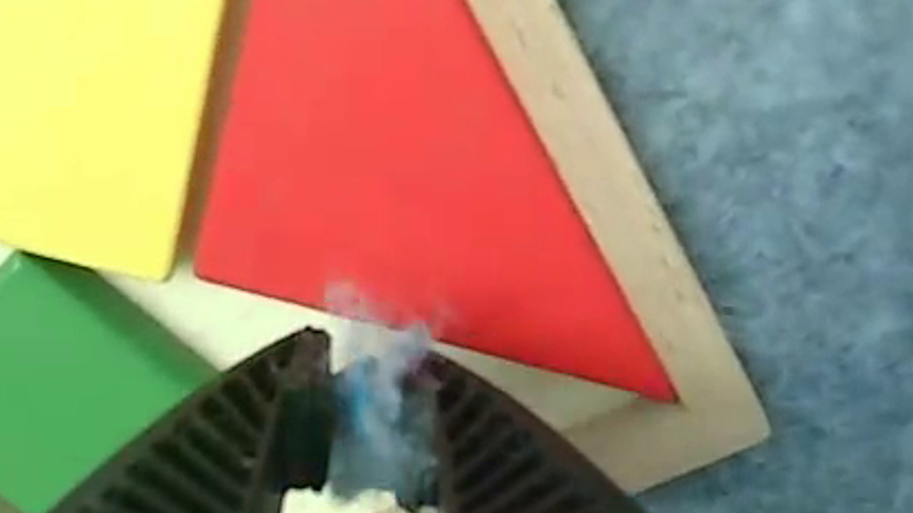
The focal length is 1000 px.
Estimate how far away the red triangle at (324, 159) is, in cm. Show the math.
Physical span ≈ 4.4 cm
Opposite edges: (199, 227), (497, 67)
Apparent span = √((497 − 199)² + (227 − 67)²) = 338 px
Depth = focal length × physical span / apparent span = 1000 × 4.4 / 338 = 13.0 cm
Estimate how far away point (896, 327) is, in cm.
14.2
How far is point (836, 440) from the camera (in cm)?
14.9
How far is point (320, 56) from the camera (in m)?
0.122
